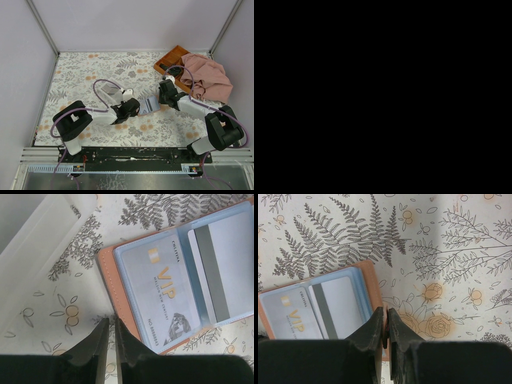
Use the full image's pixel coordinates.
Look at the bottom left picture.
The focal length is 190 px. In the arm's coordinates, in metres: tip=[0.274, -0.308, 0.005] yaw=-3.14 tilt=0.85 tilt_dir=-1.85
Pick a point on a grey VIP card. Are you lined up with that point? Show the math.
Grey VIP card: at (155, 294)
Spot straight below the gripper: (110, 321)
Offset right in the picture ~ 0.035 m
Offset up in the picture ~ 0.022 m
Picture right, in the arm's axes = (cos(yaw), sin(yaw)) = (cos(-3.14), sin(-3.14)) = (-1.000, -0.002)
Picture up, in the arm's axes = (-sin(yaw), cos(yaw)) = (0.002, -1.000)
Move = offset right * picture right + offset up * picture up = 0.035 * (-1.000, -0.002) + 0.022 * (0.002, -1.000) = (-0.035, -0.022) m
Target = tip + move = (0.274, -0.308) + (-0.035, -0.022) = (0.239, -0.330) m
Length of the move = sqrt((-0.035)**2 + (-0.022)**2) = 0.041 m
Lined up (within 0.02 m)? 0.041 >= 0.02, so no
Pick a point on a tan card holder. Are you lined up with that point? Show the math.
Tan card holder: at (109, 275)
Spot straight below the gripper: (110, 321)
Offset right in the picture ~ -0.004 m
Offset up in the picture ~ 0.037 m
Picture right, in the arm's axes = (cos(yaw), sin(yaw)) = (cos(-3.14), sin(-3.14)) = (-1.000, -0.002)
Picture up, in the arm's axes = (-sin(yaw), cos(yaw)) = (0.002, -1.000)
Move = offset right * picture right + offset up * picture up = -0.004 * (-1.000, -0.002) + 0.037 * (0.002, -1.000) = (0.004, -0.037) m
Target = tip + move = (0.274, -0.308) + (0.004, -0.037) = (0.278, -0.345) m
Length of the move = sqrt(0.004**2 + (-0.037)**2) = 0.037 m
Lined up (within 0.02 m)? 0.037 >= 0.02, so no
